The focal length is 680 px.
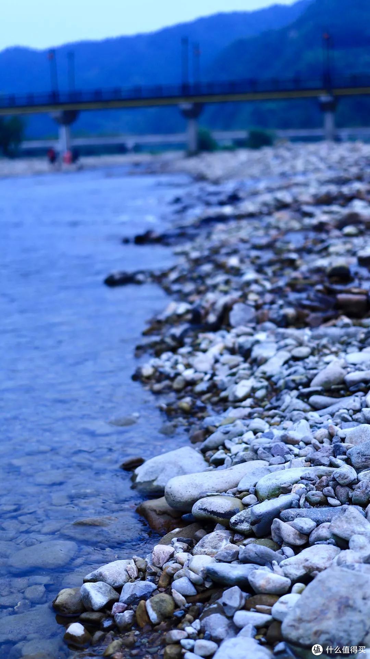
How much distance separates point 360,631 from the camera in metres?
2.29

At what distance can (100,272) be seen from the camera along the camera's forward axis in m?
12.1

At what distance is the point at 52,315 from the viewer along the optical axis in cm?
915

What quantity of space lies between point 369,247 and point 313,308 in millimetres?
2192

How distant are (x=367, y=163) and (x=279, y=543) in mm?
19285

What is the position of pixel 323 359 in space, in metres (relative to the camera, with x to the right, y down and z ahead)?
(1.10, 0.24, 5.39)

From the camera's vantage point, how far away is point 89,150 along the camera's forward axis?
78.3m

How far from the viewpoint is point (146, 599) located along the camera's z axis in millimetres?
3066

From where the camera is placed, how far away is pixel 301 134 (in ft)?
188

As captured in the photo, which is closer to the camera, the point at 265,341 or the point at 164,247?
the point at 265,341

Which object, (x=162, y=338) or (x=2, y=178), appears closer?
(x=162, y=338)

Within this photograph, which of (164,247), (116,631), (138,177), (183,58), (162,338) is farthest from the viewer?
(183,58)

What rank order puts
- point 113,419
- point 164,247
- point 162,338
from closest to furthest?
point 113,419, point 162,338, point 164,247

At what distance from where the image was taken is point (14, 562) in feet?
11.7

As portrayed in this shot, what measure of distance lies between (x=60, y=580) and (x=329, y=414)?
1.98 m

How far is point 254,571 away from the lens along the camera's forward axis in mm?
2781

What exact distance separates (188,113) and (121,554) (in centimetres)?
5251

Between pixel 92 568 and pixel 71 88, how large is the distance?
75.1 meters

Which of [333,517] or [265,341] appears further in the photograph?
[265,341]

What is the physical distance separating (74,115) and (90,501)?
179 ft

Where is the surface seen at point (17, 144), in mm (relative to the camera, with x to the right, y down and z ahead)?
(-16498, -18221, 66812)

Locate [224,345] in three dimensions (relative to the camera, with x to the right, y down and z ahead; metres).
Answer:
(0.38, 0.15, 6.45)

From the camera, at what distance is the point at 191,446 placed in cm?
490
